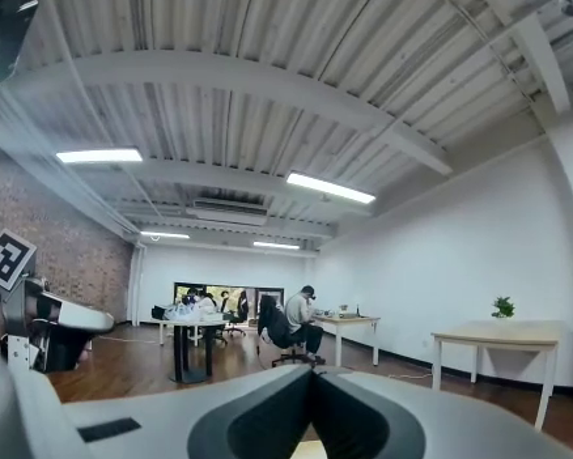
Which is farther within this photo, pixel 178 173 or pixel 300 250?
pixel 300 250

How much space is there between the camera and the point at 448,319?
166.3 cm

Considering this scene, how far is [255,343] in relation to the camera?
3437 mm

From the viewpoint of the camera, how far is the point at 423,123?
1.735 m

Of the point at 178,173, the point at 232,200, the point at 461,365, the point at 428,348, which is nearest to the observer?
the point at 461,365

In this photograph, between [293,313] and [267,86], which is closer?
[267,86]

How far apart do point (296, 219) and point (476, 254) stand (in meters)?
3.414

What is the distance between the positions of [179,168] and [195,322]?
201.6cm

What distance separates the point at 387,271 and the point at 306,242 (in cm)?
251.1

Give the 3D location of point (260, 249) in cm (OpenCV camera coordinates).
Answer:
(-63.9, 47.8, 495.0)

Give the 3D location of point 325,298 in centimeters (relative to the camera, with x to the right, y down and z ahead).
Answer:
(91.1, 164.9, 446.3)

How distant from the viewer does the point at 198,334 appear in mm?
3304

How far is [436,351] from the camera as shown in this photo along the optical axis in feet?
3.606

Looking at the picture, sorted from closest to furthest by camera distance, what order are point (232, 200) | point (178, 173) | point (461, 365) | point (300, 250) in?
point (461, 365) < point (178, 173) < point (232, 200) < point (300, 250)

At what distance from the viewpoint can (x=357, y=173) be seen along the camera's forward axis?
8.952ft

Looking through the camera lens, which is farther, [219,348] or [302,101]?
[219,348]

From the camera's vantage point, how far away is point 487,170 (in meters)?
1.507

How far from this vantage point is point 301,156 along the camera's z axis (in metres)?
2.554

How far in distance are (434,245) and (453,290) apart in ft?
2.009

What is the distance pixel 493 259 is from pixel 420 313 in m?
1.143

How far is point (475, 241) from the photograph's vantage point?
1.557 meters

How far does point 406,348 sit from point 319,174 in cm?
279.8

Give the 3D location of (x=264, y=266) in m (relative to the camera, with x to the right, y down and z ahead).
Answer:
(-0.567, 0.930, 5.065)
